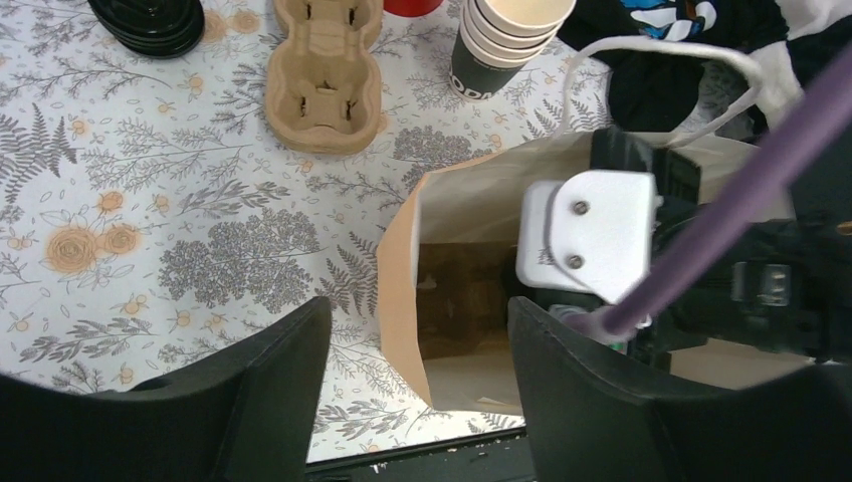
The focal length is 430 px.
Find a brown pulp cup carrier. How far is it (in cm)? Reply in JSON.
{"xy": [324, 82], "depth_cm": 43.9}
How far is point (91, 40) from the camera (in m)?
0.435
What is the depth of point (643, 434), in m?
0.060
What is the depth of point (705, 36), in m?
0.530
